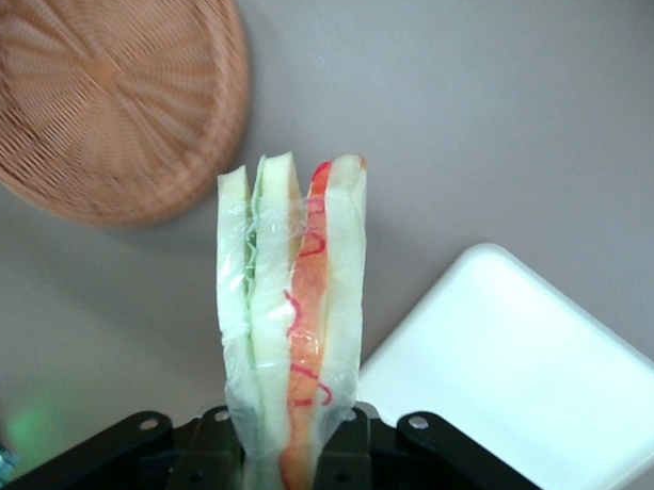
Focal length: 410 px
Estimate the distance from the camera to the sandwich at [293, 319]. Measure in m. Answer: about 0.13 m
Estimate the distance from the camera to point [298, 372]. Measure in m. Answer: about 0.12 m
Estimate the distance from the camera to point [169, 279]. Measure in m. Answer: about 0.49 m
